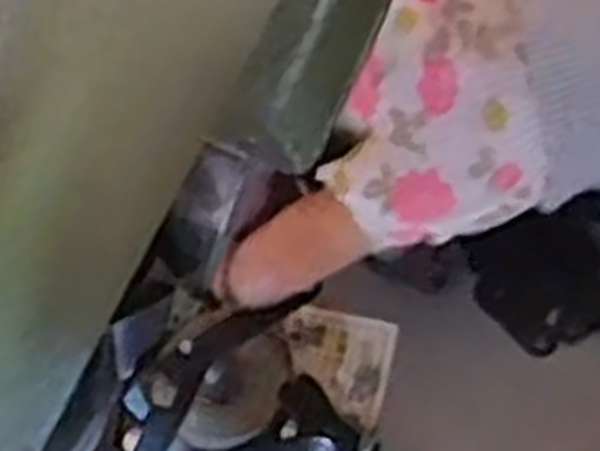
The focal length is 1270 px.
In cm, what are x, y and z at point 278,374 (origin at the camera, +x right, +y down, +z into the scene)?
(-0.6, 4.3, 37.1)

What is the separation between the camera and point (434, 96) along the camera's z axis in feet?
0.961

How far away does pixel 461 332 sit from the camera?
1.245 ft

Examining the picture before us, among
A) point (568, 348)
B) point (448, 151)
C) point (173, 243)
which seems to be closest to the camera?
point (173, 243)

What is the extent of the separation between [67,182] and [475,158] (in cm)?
18.6

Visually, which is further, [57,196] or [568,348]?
[568,348]

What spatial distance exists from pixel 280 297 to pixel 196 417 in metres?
0.052

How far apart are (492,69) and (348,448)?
129 millimetres

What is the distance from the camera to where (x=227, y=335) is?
338 millimetres

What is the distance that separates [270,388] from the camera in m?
0.370

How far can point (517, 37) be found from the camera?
29.3cm

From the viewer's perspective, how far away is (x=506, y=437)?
370 mm

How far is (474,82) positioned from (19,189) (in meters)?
0.191

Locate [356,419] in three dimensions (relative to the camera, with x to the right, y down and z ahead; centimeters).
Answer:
(1.6, 5.7, 37.3)

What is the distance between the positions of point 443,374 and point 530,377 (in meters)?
0.026

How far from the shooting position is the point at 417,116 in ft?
0.971

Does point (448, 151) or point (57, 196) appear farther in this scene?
point (448, 151)

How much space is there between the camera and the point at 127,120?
4.93 inches

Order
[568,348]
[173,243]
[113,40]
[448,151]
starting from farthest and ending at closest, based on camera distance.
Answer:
1. [568,348]
2. [448,151]
3. [173,243]
4. [113,40]

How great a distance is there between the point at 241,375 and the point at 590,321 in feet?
0.339

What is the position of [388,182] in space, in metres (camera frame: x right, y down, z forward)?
(0.021, -0.010, 0.302)

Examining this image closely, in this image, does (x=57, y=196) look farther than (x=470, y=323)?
No

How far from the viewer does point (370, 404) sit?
0.374 metres
